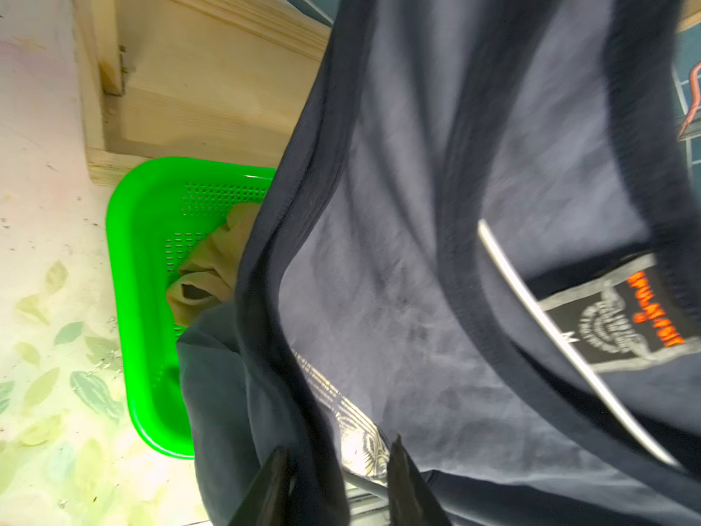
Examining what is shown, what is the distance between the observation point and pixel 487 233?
0.392 ft

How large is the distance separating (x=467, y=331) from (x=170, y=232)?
0.319m

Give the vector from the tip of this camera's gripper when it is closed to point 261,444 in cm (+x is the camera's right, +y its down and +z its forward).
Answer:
(-2.6, 0.1, 0.4)

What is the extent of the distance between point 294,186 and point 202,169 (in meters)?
0.238

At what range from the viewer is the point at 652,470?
132 mm

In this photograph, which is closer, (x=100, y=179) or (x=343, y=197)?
(x=343, y=197)

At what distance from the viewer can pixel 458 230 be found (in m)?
0.114

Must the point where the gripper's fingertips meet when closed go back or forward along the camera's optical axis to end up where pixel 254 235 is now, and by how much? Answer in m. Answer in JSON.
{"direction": "forward", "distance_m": 0.018}

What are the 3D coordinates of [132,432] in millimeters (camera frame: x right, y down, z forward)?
(-241, 175, 303)

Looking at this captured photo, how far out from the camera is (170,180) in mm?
281

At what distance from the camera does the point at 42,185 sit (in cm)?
28.7

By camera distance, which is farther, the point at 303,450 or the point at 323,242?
the point at 323,242

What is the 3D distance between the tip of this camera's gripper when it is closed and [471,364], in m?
0.082

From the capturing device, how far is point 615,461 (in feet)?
0.442

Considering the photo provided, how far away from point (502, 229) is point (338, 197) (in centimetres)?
6.6

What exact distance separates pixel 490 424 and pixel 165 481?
0.364 metres

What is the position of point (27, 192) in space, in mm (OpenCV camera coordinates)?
(-318, -66, 280)

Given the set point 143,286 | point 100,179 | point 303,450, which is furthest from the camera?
point 100,179

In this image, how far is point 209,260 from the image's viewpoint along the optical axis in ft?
1.068

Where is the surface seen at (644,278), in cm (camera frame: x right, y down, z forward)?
(10.7, 0.6, 11.2)

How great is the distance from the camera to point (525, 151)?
0.341 feet

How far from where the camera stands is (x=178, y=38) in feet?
1.220

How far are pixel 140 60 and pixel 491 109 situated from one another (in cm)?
41.9

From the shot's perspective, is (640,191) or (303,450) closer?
(303,450)

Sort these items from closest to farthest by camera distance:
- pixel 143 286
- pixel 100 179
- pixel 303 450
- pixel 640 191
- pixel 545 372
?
pixel 303 450
pixel 640 191
pixel 545 372
pixel 143 286
pixel 100 179

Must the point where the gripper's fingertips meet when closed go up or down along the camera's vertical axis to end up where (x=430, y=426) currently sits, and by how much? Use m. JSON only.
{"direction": "down", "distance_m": 0.027}

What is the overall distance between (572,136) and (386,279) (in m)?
0.079
